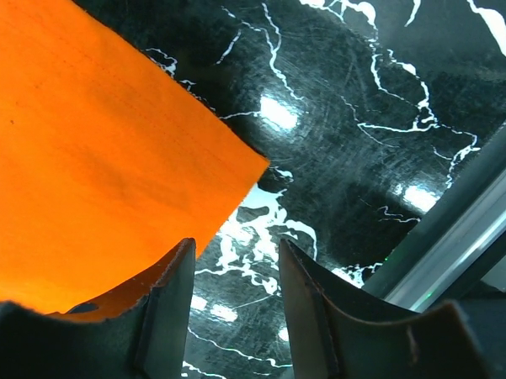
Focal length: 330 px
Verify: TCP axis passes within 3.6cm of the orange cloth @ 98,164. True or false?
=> false
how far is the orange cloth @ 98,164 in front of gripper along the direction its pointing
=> approx. 3.0cm
